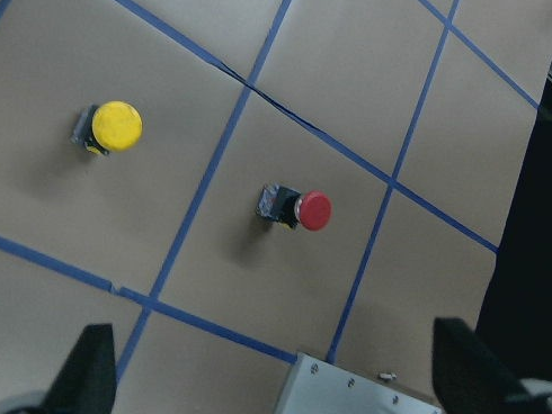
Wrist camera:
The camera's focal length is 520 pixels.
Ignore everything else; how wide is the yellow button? 4 cm
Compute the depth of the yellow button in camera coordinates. 40 cm
